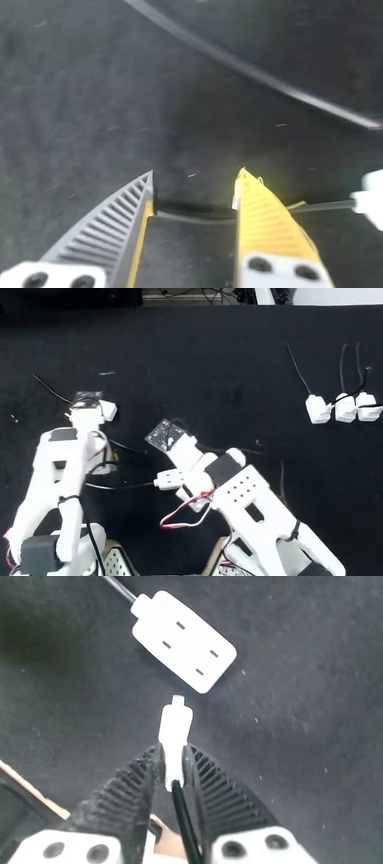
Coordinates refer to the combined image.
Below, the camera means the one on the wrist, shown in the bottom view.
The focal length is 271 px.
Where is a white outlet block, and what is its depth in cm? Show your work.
Position in the image: (183, 650)
Edge pixels: (135, 601), (222, 674)
Apparent span = √((222 - 135)² + (674 - 601)²) = 114 px
Real span ≈ 6.2 cm
Distance from the camera = focal length · real span / apparent span = 271 · 6.2 / 114 = 14.7 cm
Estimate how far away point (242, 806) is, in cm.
9.1
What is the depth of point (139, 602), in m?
0.148
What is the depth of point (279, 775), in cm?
18.6
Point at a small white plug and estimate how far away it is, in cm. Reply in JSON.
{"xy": [176, 726], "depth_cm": 14.3}
